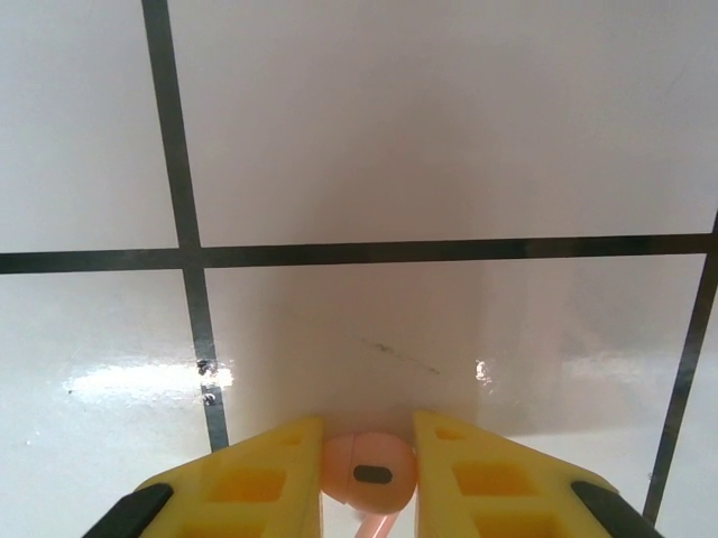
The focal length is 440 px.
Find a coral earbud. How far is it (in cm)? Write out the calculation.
Position in the image: (367, 467)
Endpoints: (369, 433), (369, 512)
Span in the image = 512 − 433 = 79 px
Actual span ≈ 1.5 cm
Depth = focal length × actual span / span in the image = 440 × 1.5 / 79 = 8.4 cm
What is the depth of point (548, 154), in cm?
7.7
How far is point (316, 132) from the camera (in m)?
0.07
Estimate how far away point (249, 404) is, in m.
0.09
